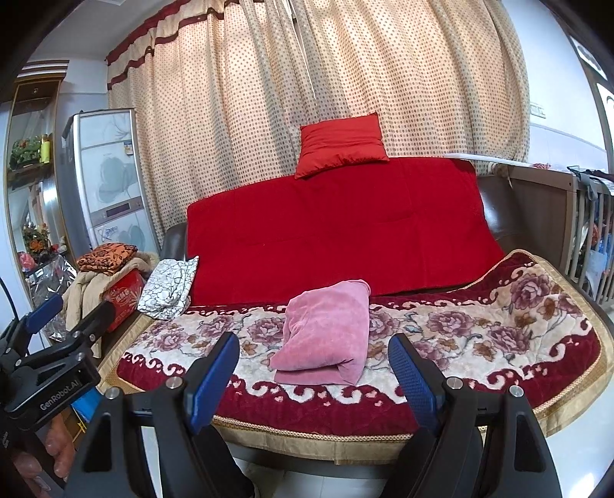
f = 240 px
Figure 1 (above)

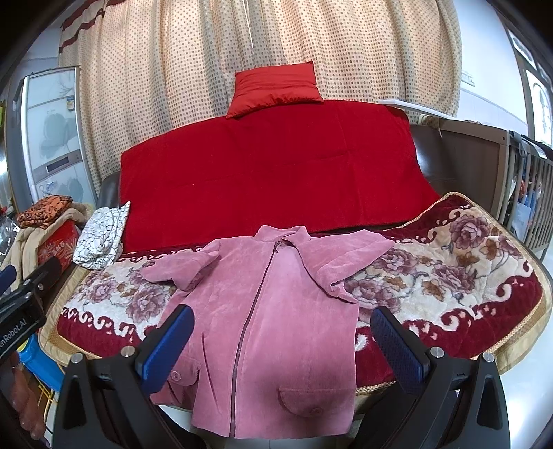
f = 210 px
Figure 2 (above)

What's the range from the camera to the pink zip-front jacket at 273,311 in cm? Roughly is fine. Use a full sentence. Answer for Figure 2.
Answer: The camera sees the pink zip-front jacket at 273,311 at a depth of 38 centimetres.
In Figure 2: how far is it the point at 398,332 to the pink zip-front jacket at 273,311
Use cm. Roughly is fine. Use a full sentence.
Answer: A straight line from the point at 398,332 to the pink zip-front jacket at 273,311 would be 31 centimetres long.
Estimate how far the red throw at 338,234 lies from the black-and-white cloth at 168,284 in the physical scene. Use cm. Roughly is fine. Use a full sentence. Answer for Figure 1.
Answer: The estimated distance from the red throw at 338,234 to the black-and-white cloth at 168,284 is 78 centimetres.
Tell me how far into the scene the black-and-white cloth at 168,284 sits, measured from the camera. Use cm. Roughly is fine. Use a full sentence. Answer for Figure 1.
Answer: The camera sees the black-and-white cloth at 168,284 at a depth of 94 centimetres.
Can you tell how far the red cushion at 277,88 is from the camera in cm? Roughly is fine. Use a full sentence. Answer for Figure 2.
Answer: Seen from the camera, the red cushion at 277,88 lies at a depth of 73 centimetres.
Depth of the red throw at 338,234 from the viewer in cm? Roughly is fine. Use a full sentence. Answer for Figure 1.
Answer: The scene depth at the red throw at 338,234 is 87 centimetres.
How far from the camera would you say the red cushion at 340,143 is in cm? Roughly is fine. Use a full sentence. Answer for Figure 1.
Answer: The range from the camera to the red cushion at 340,143 is 93 centimetres.
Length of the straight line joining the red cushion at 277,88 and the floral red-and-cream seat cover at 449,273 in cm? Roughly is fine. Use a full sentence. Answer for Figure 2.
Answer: The floral red-and-cream seat cover at 449,273 lies at a distance from the red cushion at 277,88 of about 92 centimetres.
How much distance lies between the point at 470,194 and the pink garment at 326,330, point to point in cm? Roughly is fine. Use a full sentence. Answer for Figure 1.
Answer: The distance from the point at 470,194 to the pink garment at 326,330 is 79 centimetres.
